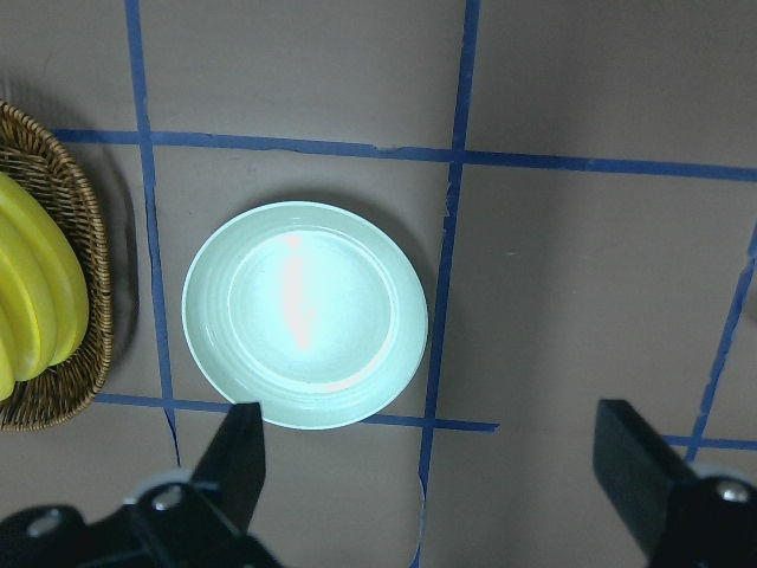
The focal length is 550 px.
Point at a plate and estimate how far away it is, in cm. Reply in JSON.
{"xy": [305, 314], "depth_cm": 45.7}
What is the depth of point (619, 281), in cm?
44.3
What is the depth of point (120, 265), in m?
0.457
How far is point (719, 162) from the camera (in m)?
0.409
